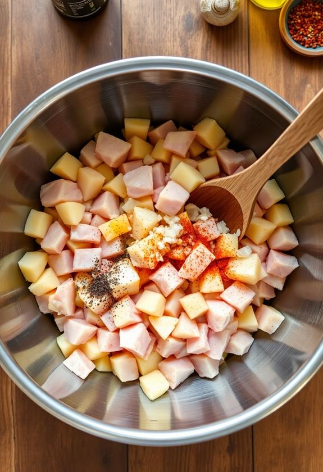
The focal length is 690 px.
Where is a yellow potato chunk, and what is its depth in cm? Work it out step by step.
Pixel: (245, 269)
Endpoints: (225, 269), (260, 269)
Apparent span = 260 - 225 = 35 px
Real span ≈ 2.5 cm
Distance = focal length * real span / apparent span = 690 * 2.5 / 35 = 49.3 cm
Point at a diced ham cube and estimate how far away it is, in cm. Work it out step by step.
Pixel: (60, 193)
Endpoints: (40, 195), (80, 191)
Apparent span = sqrt((80 - 40)^2 + (195 - 191)^2) = 40 px
Real span ≈ 3.0 cm
Distance = focal length * real span / apparent span = 690 * 3.0 / 40 = 51.8 cm
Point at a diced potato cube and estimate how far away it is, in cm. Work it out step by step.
Pixel: (187, 177)
Endpoints: (174, 170), (202, 183)
Apparent span = sqrt((202 - 174)^2 + (183 - 170)^2) = 31 px
Real span ≈ 2.2 cm
Distance = focal length * real span / apparent span = 690 * 2.2 / 31 = 49.0 cm
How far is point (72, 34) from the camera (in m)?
0.521
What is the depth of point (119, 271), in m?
0.496
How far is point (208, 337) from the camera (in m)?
0.496
